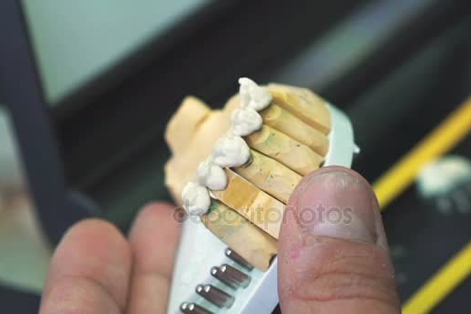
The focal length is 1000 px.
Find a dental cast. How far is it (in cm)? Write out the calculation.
Pixel: (227, 149)
Edge pixels: (190, 213), (262, 88)
Size in the image = √((262 - 190)² + (213 - 88)²) = 144 px
True size ≈ 3.3 cm
Depth = focal length × true size / size in the image = 1000 × 3.3 / 144 = 22.9 cm
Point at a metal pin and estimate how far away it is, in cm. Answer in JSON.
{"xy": [215, 296], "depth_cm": 23.6}
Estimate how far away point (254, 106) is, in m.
0.233
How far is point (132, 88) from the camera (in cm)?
34.5
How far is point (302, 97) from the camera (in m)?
0.242
